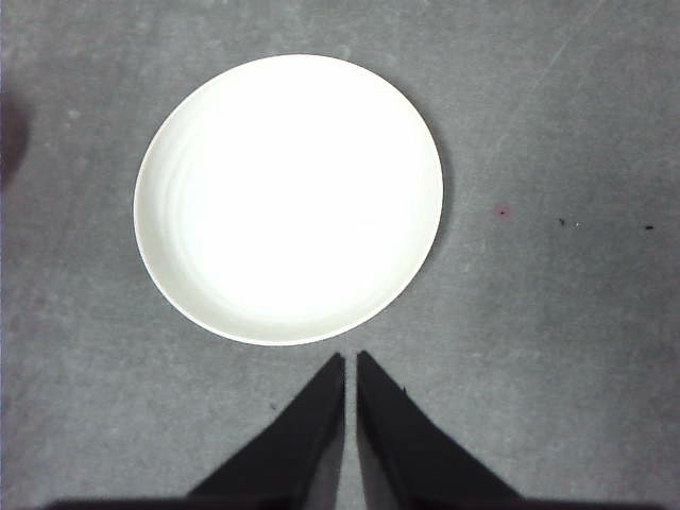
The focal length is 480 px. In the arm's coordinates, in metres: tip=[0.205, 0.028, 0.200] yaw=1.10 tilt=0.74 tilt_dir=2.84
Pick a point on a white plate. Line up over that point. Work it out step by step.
White plate: pixel (289, 190)
Going straight down, the gripper lands at: (393, 403)
Offset right in the picture ≈ -0.068 m
Offset up in the picture ≈ 0.143 m
Picture right, in the arm's axes = (cos(yaw), sin(yaw)) = (cos(1.10), sin(1.10)) = (0.454, 0.891)
Picture up, in the arm's axes = (-sin(yaw), cos(yaw)) = (-0.891, 0.454)
Move = offset right * picture right + offset up * picture up = -0.068 * (0.454, 0.891) + 0.143 * (-0.891, 0.454) = (-0.158, 0.004) m
Goal = tip + move = (0.205, 0.028) + (-0.158, 0.004) = (0.047, 0.032) m
Distance to move = sqrt((-0.158)^2 + 0.004^2) = 0.158 m
Lined up before moving (within 0.02 m)? 0.158 >= 0.02, so no
